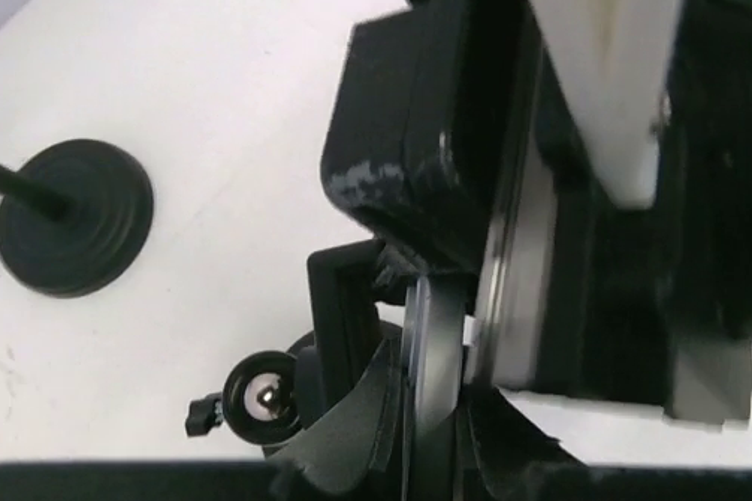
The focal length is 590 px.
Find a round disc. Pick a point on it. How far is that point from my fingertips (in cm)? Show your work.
Where the fingertips would meet: at (430, 352), depth ≈ 14.9 cm
Round disc: at (66, 259), depth ≈ 38.6 cm
Ahead = object depth - fingertip depth = 38.6 - 14.9 = 23.7 cm
Right of the fingertips ≈ -24.4 cm
Down from the fingertips ≈ -3.4 cm
Straight-line distance = √(ahead² + right² + down²) = √(23.7² + (-24.4)² + (-3.4)²) = 34.2 cm
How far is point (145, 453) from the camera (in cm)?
35.9
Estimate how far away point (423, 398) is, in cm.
10.3
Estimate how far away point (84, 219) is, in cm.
38.6
